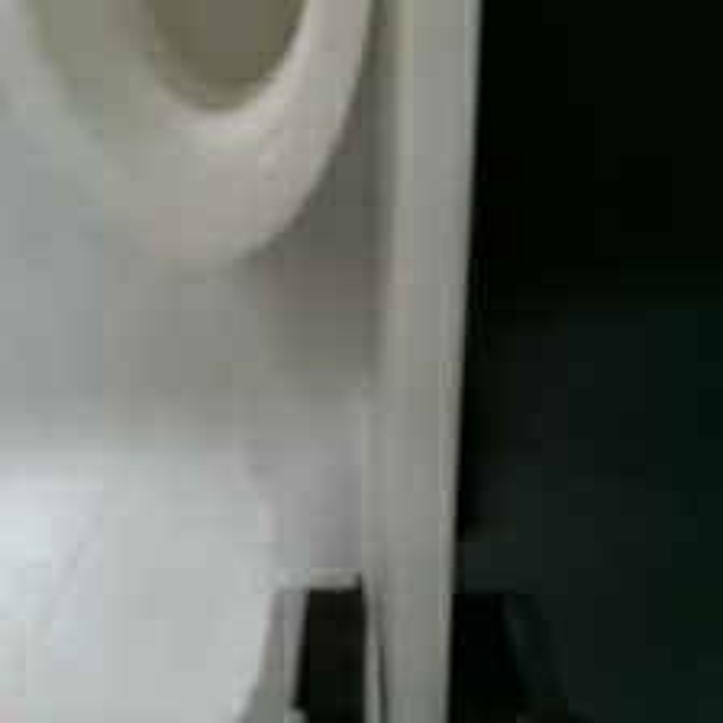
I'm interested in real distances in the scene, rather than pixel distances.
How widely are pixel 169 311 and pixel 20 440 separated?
1.01 inches

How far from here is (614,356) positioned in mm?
84

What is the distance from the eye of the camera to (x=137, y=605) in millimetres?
84

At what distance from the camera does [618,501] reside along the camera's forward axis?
0.091 meters

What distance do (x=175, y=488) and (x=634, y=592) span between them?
83 mm

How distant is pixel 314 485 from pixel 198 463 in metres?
0.018

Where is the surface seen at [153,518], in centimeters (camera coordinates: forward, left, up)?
(8.2, 3.4, -1.5)

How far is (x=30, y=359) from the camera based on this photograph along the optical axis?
7.5cm

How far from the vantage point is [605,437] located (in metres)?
0.088

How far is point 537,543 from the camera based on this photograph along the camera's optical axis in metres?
0.091

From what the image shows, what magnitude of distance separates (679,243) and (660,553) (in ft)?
0.111

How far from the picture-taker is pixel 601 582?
9.4 cm

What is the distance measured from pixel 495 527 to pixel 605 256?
29mm

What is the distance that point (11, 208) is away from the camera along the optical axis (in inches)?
2.76

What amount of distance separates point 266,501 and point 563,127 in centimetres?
5.5

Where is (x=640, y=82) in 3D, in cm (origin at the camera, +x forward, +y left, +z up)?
(7.4, -4.0, 2.2)

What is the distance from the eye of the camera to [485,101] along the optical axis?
0.061 meters

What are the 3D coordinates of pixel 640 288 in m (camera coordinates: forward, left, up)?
(0.082, -0.044, 0.006)
